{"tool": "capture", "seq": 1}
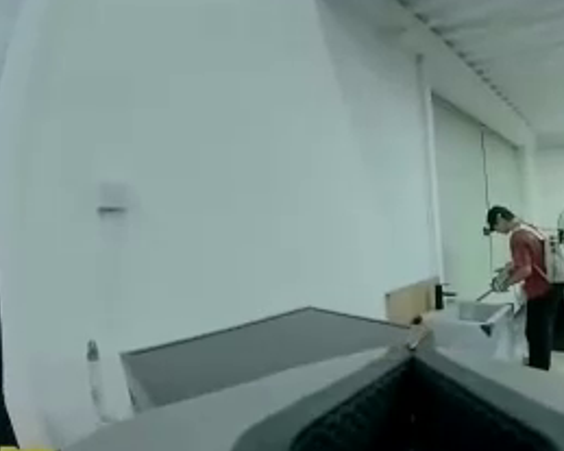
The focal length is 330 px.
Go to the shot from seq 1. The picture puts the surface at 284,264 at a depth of 1.5 m.
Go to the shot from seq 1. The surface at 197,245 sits 1.3 m from the camera.
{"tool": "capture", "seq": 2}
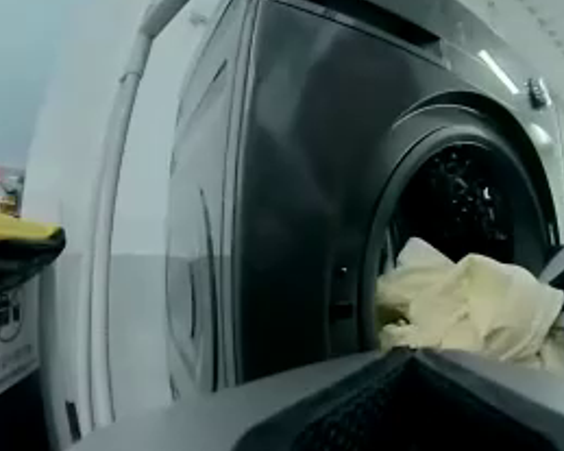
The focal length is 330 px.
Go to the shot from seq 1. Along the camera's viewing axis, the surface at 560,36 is 1.8 m out.
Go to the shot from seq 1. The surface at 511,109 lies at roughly 3.5 m from the camera.
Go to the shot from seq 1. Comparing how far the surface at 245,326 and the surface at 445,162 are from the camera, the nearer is the surface at 245,326.
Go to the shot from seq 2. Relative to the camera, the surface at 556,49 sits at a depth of 2.4 m.
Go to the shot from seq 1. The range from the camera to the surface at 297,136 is 1.6 m.
